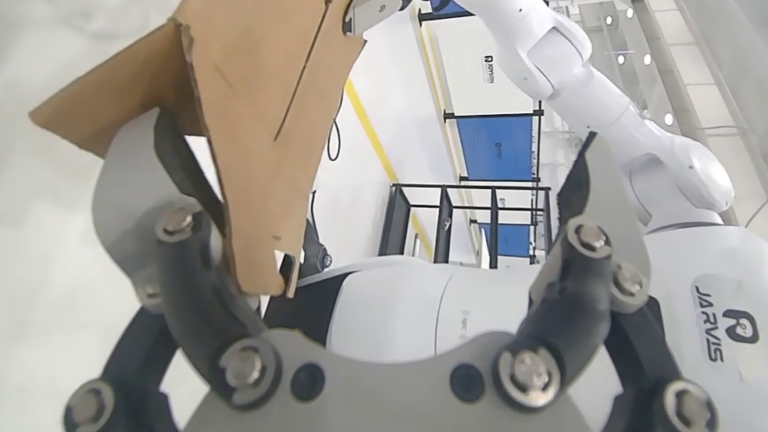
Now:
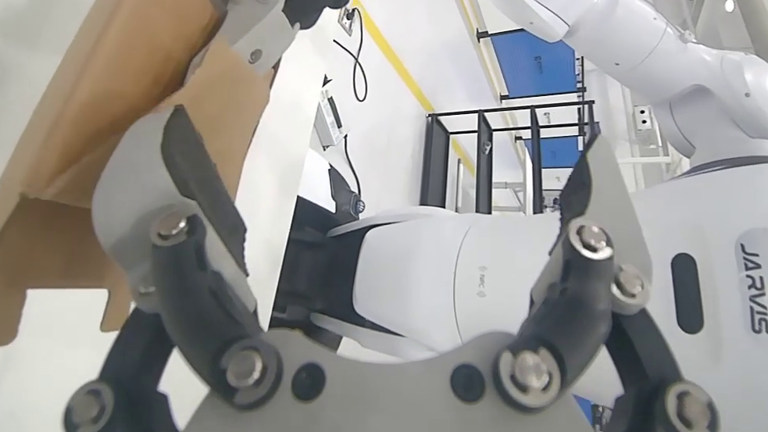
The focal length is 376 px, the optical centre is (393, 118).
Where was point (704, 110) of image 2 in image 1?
[657, 179]
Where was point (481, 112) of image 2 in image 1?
[444, 187]
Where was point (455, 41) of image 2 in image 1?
[423, 117]
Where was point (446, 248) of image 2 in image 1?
[429, 292]
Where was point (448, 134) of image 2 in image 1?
[409, 207]
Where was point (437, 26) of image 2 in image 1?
[409, 102]
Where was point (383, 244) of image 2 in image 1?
[363, 288]
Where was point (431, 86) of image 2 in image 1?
[398, 157]
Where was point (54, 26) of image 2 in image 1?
[145, 22]
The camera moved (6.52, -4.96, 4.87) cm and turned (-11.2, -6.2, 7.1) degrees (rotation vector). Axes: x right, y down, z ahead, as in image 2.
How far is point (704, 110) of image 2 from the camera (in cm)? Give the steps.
Same point in image 1: (657, 179)
Lens distortion: too large to triangulate
Estimated depth: about 44.3 cm
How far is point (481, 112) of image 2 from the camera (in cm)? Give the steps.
Same point in image 1: (444, 187)
Lens distortion: small
Without the rotation = (444, 187) rotated by (11.2, 6.2, -7.1) degrees = (489, 104)
Disparity in x = 489 - 481 = 8 px, too small to triangulate
Estimated depth: about 264.1 cm
